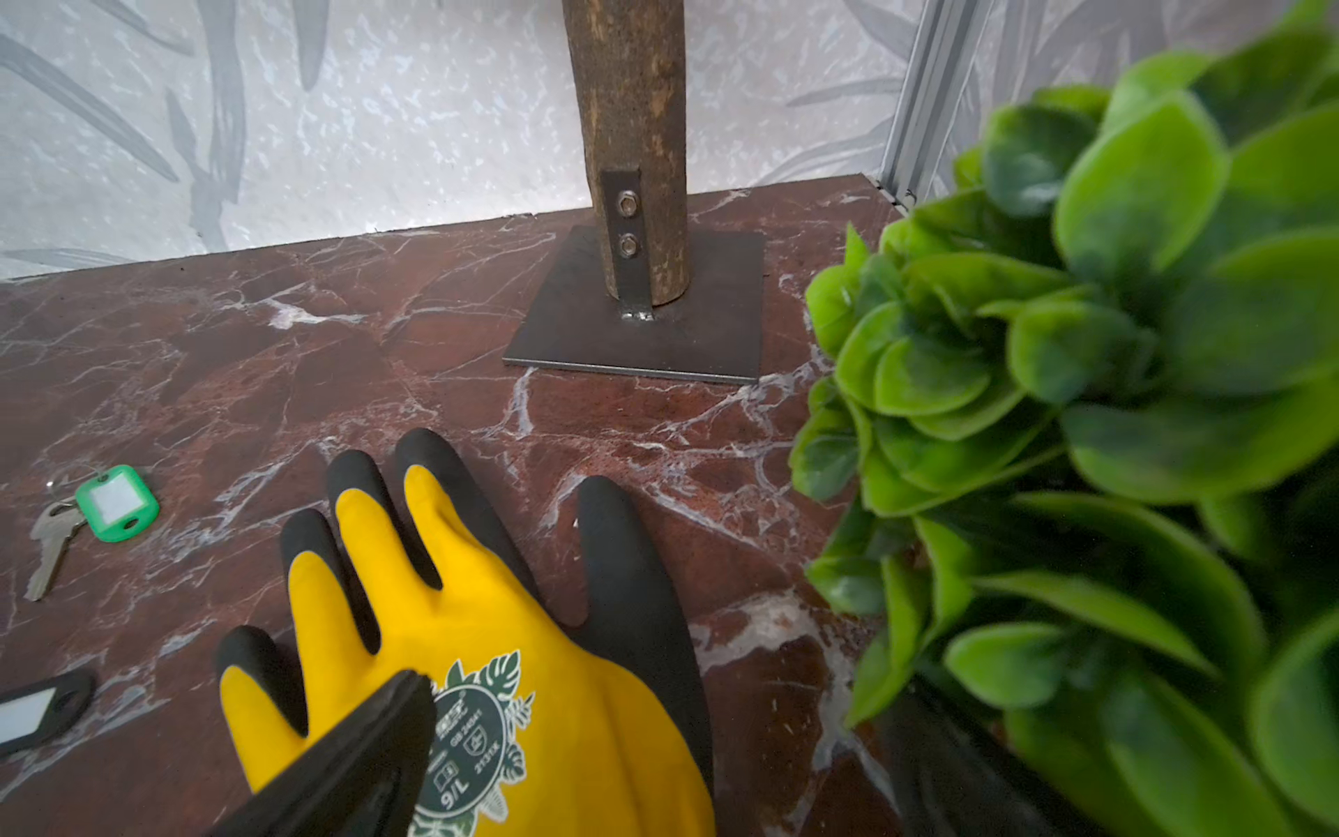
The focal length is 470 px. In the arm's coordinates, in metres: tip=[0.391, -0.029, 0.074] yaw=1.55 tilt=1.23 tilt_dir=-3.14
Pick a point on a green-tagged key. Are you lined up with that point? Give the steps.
Green-tagged key: pixel (116, 503)
Going straight down, the gripper lands at: (667, 738)
Offset right in the image ≈ -0.254 m
Offset up in the image ≈ 0.094 m
Image right, in the arm's axes = (cos(yaw), sin(yaw)) = (cos(1.55), sin(1.55)) = (0.021, 1.000)
Image up, in the arm's axes = (-sin(yaw), cos(yaw)) = (-1.000, 0.021)
Move = offset right · image right + offset up · image up = -0.254 · (0.021, 1.000) + 0.094 · (-1.000, 0.021) = (-0.099, -0.252) m
Goal = tip + move = (0.391, -0.029) + (-0.099, -0.252) = (0.292, -0.281) m
Length of the move = √((-0.099)² + (-0.252)²) = 0.271 m
Lined up (within 0.02 m)? 0.271 ≥ 0.02, so no
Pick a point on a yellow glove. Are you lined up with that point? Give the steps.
Yellow glove: pixel (506, 602)
Going straight down, the gripper lands at: (667, 738)
Offset right in the image ≈ -0.049 m
Offset up in the image ≈ 0.033 m
Image right, in the arm's axes = (cos(yaw), sin(yaw)) = (cos(1.55), sin(1.55)) = (0.021, 1.000)
Image up, in the arm's axes = (-sin(yaw), cos(yaw)) = (-1.000, 0.021)
Move = offset right · image right + offset up · image up = -0.049 · (0.021, 1.000) + 0.033 · (-1.000, 0.021) = (-0.034, -0.048) m
Goal = tip + move = (0.391, -0.029) + (-0.034, -0.048) = (0.357, -0.077) m
Length of the move = √((-0.034)² + (-0.048)²) = 0.059 m
Lined up (within 0.02 m)? 0.059 ≥ 0.02, so no
